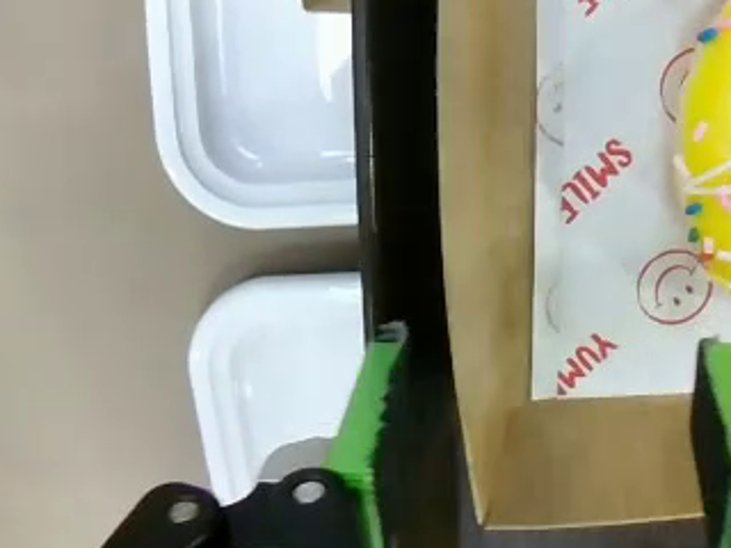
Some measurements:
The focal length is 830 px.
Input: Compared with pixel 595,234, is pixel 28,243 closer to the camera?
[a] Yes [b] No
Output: b
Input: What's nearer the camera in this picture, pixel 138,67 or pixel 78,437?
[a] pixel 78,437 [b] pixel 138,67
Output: b
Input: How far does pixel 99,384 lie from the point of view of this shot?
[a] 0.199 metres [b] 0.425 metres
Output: b
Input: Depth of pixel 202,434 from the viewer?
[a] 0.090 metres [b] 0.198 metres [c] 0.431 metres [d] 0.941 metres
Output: c
